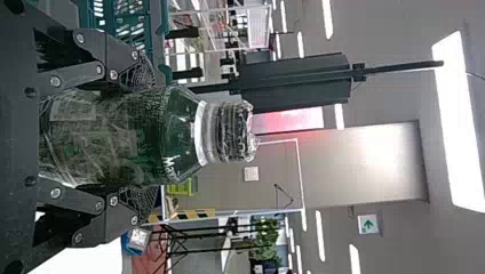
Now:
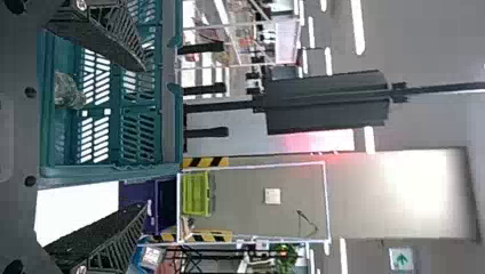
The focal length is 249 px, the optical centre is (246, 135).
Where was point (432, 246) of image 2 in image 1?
[393, 209]
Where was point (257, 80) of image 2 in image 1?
[232, 66]
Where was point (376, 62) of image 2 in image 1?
[344, 45]
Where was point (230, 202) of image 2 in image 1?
[211, 182]
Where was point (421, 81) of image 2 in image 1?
[379, 62]
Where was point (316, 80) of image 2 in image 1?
[286, 63]
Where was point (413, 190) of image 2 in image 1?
[375, 160]
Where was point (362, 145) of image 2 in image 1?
[331, 122]
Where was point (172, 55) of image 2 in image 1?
[160, 41]
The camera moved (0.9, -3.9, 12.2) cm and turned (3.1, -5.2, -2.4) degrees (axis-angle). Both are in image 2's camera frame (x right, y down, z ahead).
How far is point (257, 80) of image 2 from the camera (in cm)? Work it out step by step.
Match in image 1: (232, 66)
Lens distortion: small
With the camera's turn undone = (232, 66) rotated by (-3.1, 5.2, 2.4) degrees = (257, 80)
Disparity in x = 257 - 257 = 0 px, too small to triangulate
Depth by eye ≈ 944.5 cm
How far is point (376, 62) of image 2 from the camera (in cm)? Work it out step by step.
Match in image 1: (344, 45)
Lens distortion: small
With the camera's turn undone = (344, 45) rotated by (-3.1, 5.2, 2.4) degrees = (373, 61)
Disparity in x = 373 - 376 = -3 px, too small to triangulate
Depth by eye ≈ 353.3 cm
